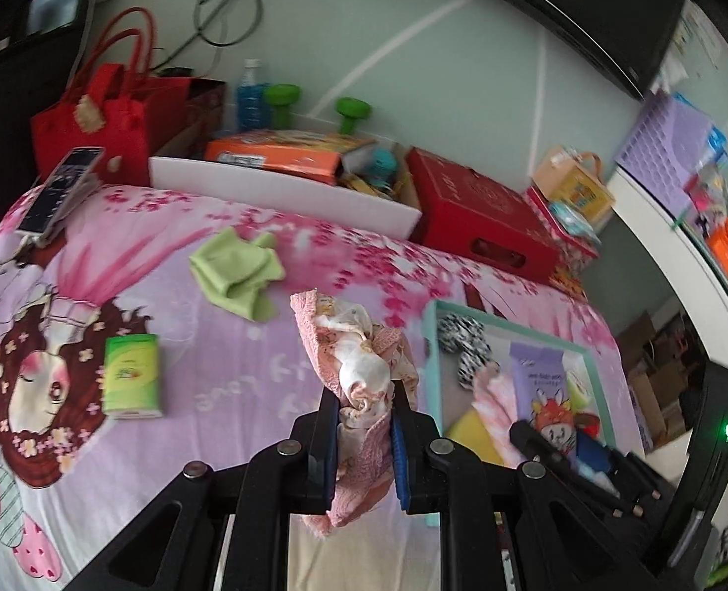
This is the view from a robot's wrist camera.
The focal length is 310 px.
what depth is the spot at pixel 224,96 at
507 millimetres.

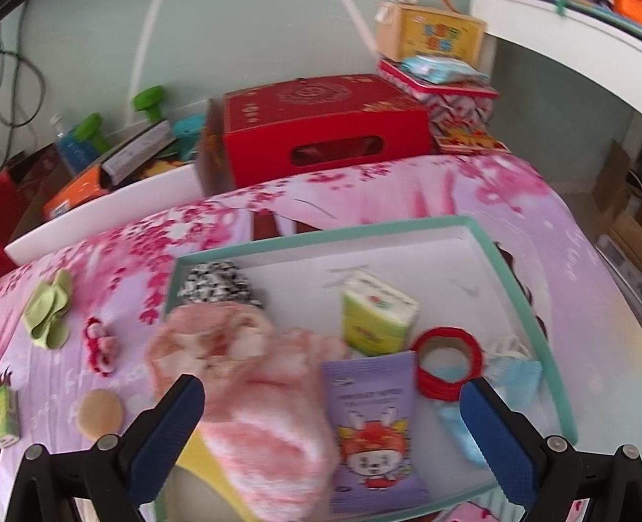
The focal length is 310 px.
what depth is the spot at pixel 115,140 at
541 millimetres.

